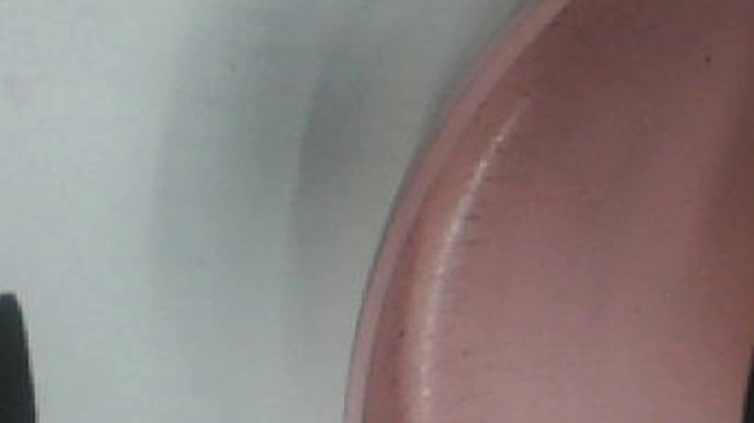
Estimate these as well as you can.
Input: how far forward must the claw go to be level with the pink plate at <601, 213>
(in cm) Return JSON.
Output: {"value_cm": 8.6}
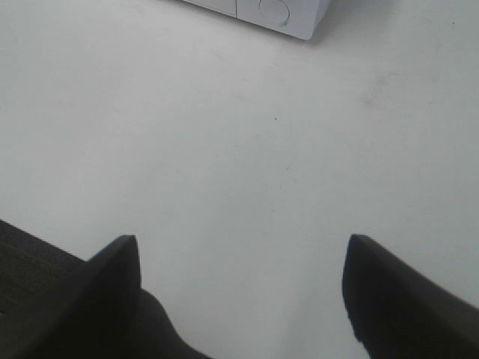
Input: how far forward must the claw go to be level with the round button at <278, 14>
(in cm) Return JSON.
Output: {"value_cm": 34.9}
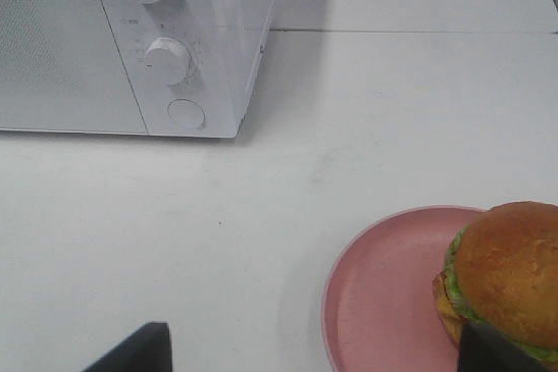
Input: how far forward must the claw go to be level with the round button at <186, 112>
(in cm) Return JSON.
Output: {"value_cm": 40.9}
